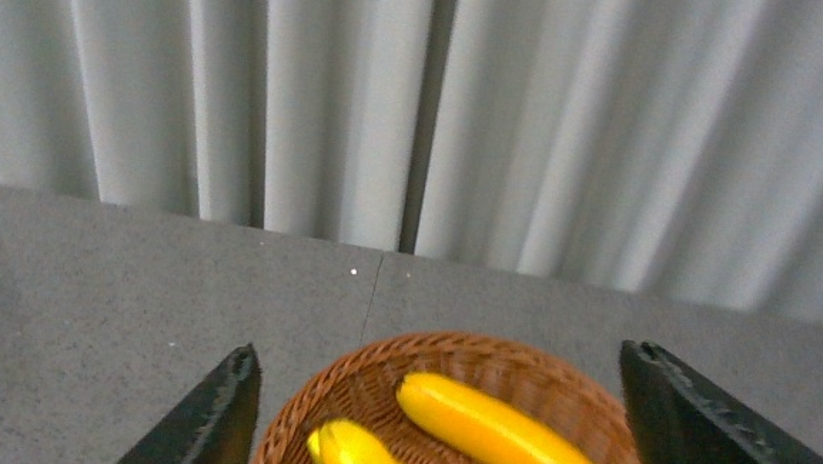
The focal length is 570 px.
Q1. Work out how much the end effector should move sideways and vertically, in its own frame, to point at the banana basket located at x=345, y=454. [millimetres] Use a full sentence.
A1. To center the banana basket located at x=345, y=454 on the tool axis, the gripper moves 24 millimeters to the left and 185 millimeters down.

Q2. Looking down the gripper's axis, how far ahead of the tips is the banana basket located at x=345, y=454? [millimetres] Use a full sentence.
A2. Only counting the approach direction, the banana basket located at x=345, y=454 is forward of the fingertip plane by 128 millimeters.

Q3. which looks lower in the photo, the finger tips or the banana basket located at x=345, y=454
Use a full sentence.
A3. In the photo, the banana basket located at x=345, y=454 appears lower than the finger tips.

